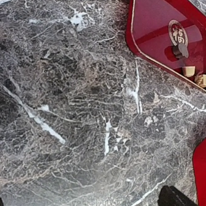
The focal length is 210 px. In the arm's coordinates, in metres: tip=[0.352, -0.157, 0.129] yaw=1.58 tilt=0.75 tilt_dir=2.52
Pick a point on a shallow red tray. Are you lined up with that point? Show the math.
Shallow red tray: pixel (156, 8)
Where the gripper would land if lowered straight down: (24, 163)
Error right in the image: about 0.202 m
Error up in the image: about 0.218 m
Image right, in the arm's axes = (cos(yaw), sin(yaw)) = (cos(1.58), sin(1.58)) = (-0.009, 1.000)
Image up, in the arm's axes = (-sin(yaw), cos(yaw)) = (-1.000, -0.009)
Move = error right * image right + error up * image up = 0.202 * (-0.009, 1.000) + 0.218 * (-1.000, -0.009) = (-0.220, 0.200) m
Goal = tip + move = (0.352, -0.157) + (-0.220, 0.200) = (0.132, 0.043) m
Length of the move = sqrt((-0.220)^2 + 0.200^2) = 0.297 m
Lined up (within 0.02 m)? 0.297 >= 0.02, so no
